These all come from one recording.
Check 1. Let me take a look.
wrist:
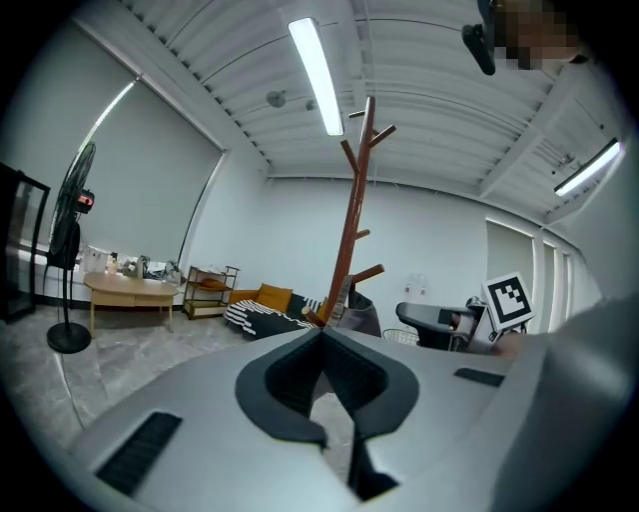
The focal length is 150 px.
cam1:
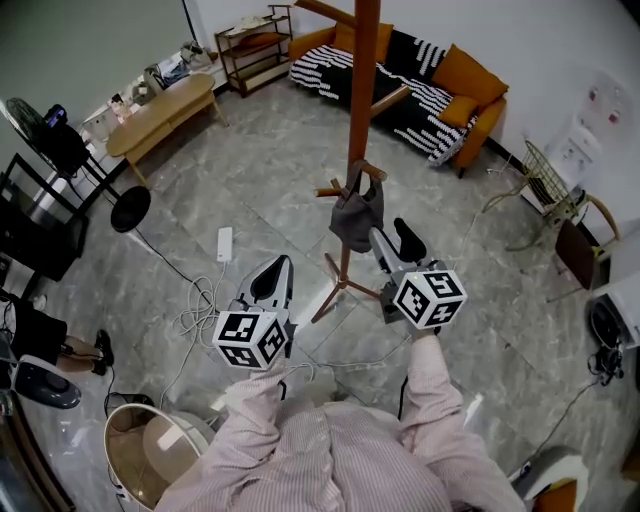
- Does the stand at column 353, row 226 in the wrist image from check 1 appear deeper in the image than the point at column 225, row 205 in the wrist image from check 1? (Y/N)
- N
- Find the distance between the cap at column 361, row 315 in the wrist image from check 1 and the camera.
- 0.26 m
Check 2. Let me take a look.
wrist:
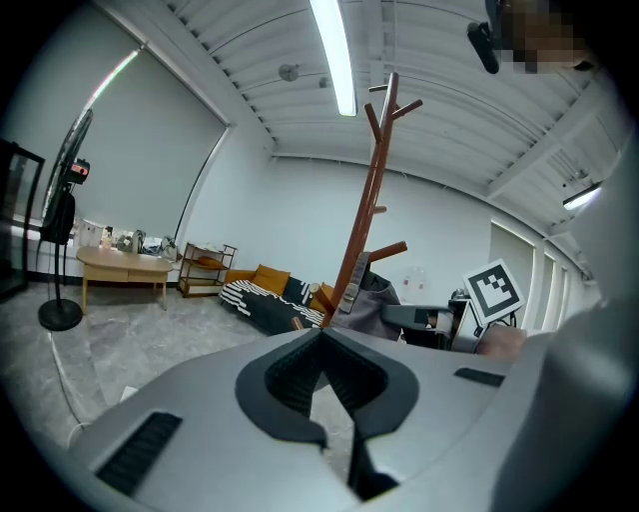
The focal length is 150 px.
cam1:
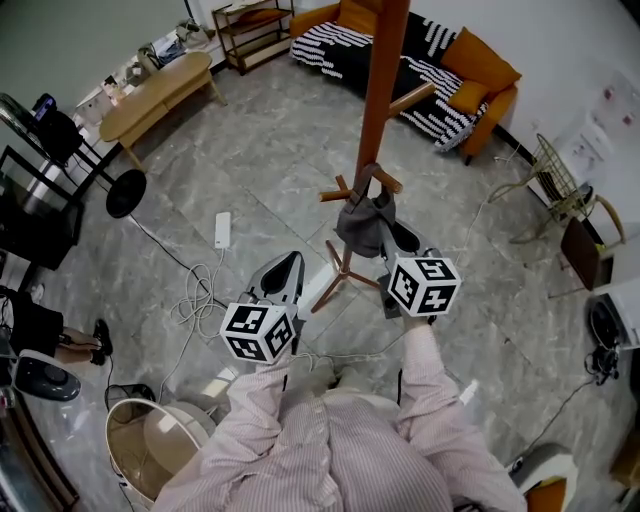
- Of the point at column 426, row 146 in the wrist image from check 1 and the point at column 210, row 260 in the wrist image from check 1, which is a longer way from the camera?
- The point at column 210, row 260 in the wrist image from check 1
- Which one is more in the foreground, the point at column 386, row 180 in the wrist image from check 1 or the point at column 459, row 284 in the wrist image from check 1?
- The point at column 459, row 284 in the wrist image from check 1
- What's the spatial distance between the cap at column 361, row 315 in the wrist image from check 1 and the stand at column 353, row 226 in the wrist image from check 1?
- 0.20 m
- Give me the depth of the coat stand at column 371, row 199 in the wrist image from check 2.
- 0.29 m
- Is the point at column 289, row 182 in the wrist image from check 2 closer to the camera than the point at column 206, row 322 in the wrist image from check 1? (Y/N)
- N
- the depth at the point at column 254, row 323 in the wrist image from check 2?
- 1.67 m
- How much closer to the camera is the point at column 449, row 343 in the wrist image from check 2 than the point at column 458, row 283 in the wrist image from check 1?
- 1.47 m
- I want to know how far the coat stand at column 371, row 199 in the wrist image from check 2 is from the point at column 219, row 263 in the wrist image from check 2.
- 2.34 m
